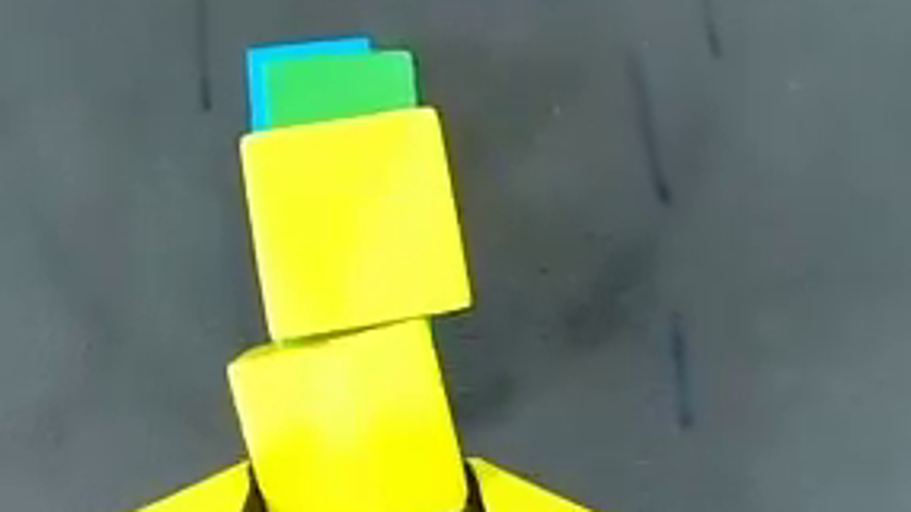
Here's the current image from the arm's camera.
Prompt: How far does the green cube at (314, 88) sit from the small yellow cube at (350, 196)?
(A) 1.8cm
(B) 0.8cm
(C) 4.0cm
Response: (C)

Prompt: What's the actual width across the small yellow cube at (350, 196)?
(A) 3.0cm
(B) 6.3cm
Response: (A)

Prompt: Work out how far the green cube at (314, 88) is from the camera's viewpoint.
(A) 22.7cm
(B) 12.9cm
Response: (B)

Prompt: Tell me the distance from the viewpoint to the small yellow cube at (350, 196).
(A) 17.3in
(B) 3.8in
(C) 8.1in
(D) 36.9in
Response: (B)

